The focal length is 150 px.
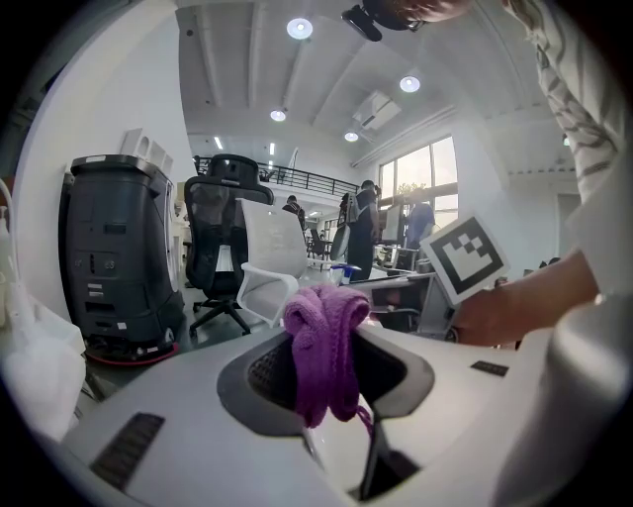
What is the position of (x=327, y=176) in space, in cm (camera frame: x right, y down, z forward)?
(40.6, -319.7, 583.7)

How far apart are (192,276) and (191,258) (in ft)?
0.35

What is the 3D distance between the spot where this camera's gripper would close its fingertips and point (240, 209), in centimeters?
83.6

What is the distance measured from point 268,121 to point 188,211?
647.1cm

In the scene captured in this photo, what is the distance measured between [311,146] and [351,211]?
218.05 inches

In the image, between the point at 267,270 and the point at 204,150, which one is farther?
the point at 204,150

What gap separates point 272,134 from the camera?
16.264ft

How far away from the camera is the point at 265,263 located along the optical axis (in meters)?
0.73

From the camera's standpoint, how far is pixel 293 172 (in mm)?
5611

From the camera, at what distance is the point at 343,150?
18.658 feet

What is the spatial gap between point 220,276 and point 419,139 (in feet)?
19.75

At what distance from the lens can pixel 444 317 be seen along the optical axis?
0.10m

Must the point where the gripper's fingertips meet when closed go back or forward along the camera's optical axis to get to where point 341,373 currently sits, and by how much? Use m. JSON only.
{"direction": "back", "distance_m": 0.030}

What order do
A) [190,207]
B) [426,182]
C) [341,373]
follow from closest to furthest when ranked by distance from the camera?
1. [341,373]
2. [190,207]
3. [426,182]

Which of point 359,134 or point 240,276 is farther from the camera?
point 359,134

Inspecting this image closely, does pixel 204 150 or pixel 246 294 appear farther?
pixel 204 150

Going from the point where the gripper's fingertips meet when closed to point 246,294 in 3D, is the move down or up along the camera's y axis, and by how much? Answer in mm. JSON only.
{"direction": "down", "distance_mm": 151}

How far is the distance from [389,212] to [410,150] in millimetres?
4487

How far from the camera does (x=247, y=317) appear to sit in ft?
3.92

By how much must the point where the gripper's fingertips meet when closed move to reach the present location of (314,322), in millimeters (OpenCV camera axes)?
(-10, -12, -25)

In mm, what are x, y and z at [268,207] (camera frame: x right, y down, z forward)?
(-287, -265, 821)

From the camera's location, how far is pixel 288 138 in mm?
5148

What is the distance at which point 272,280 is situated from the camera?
0.84m

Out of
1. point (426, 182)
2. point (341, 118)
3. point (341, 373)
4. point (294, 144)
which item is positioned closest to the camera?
point (341, 373)

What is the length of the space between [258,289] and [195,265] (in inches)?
17.23

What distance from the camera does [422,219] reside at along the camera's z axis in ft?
5.26

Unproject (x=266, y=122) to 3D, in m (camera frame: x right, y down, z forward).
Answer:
(-2.034, -5.167, 4.604)
